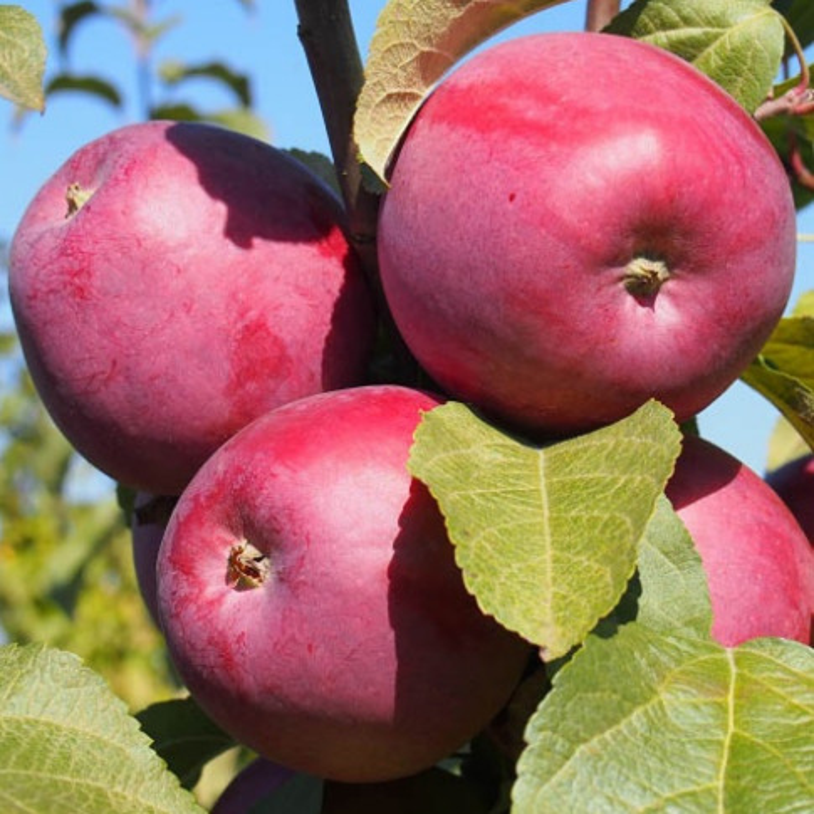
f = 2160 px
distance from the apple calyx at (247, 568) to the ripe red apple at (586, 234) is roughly 9.1 centimetres
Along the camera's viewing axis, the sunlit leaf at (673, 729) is 38.6 centimetres out.
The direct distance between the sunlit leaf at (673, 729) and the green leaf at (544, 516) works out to 4.5 centimetres.
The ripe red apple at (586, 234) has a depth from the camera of 40.3 centimetres.
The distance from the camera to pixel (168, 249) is 44.5 centimetres.
